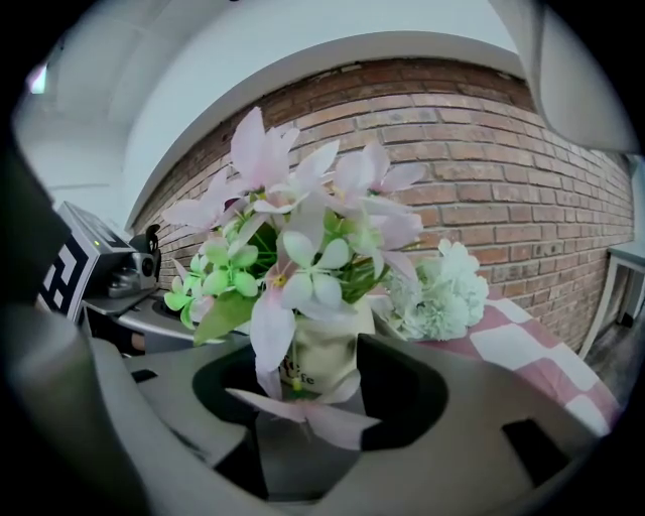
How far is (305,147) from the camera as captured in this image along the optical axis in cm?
39.4

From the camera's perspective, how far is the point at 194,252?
25.78 inches

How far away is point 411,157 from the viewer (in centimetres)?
31.6

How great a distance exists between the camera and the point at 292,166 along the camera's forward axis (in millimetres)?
419

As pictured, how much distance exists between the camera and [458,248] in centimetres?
14.2

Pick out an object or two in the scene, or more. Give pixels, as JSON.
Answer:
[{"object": "pot", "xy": [325, 366]}]

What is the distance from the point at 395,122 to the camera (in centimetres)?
30.5

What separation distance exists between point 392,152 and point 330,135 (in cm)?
18.0

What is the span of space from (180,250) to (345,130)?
1.011 m

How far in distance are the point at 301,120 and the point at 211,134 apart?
1.556 feet

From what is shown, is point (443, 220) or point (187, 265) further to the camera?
point (187, 265)

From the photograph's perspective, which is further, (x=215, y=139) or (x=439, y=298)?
(x=215, y=139)

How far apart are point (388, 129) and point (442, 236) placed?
317 mm

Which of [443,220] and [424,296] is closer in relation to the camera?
[424,296]

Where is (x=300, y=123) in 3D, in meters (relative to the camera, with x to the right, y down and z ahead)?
(-0.063, -0.412, 0.381)

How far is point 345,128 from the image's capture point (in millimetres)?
350

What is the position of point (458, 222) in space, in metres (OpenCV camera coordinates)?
(0.352, -0.088, 0.310)

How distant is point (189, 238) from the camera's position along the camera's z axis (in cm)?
65.0
